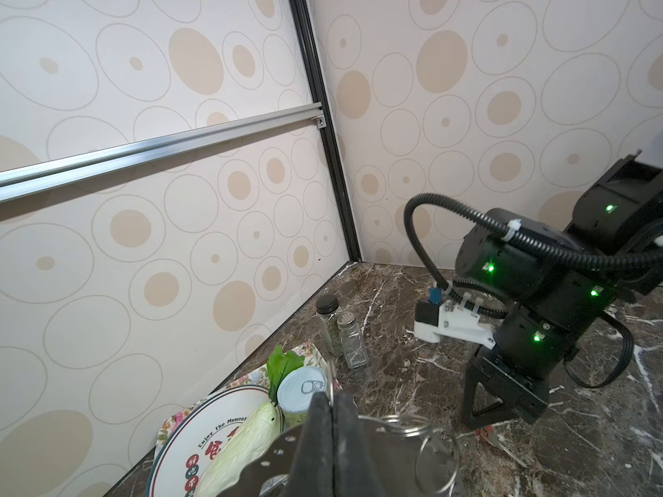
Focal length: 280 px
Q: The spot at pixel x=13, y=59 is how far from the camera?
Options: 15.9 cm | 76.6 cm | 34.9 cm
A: 34.9 cm
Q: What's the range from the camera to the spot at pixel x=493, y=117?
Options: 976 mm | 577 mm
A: 577 mm
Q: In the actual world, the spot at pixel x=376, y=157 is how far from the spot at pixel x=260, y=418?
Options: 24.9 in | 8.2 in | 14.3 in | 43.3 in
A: 24.9 in
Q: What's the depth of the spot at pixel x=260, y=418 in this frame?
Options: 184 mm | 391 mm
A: 391 mm
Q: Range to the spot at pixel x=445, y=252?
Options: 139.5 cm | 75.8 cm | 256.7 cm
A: 75.8 cm
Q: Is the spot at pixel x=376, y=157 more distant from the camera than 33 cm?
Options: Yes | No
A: Yes
